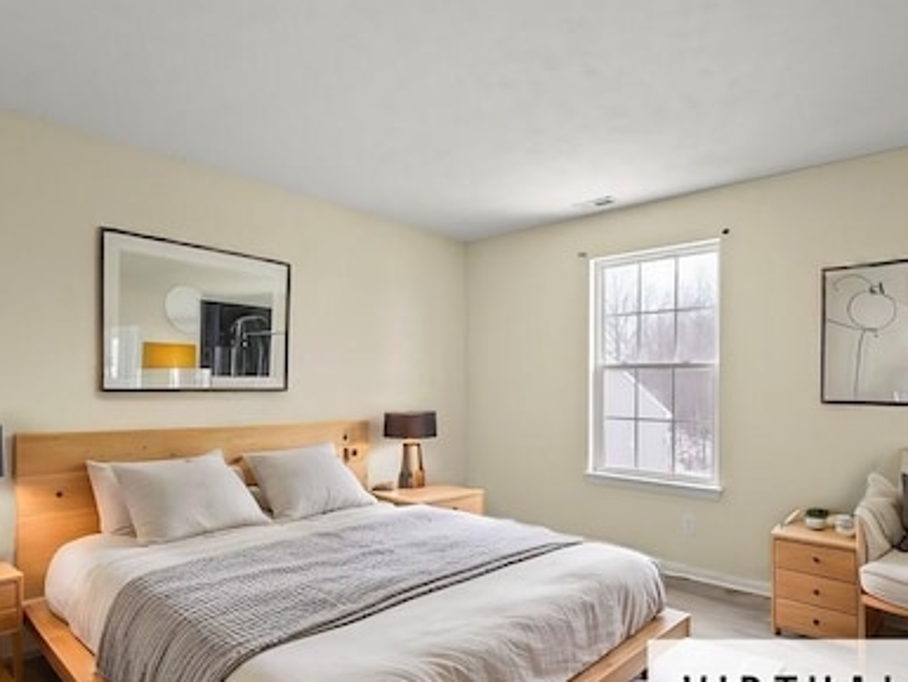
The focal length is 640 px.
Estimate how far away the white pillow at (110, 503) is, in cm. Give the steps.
Edge pixels: (101, 462), (118, 535)
Physical size ≈ 36.5 cm
Apparent size = √((118 - 101)² + (535 - 462)²) = 75 px
Distance from the camera = focal length × physical size / apparent size = 640 × 36.5 / 75 = 311.5 cm
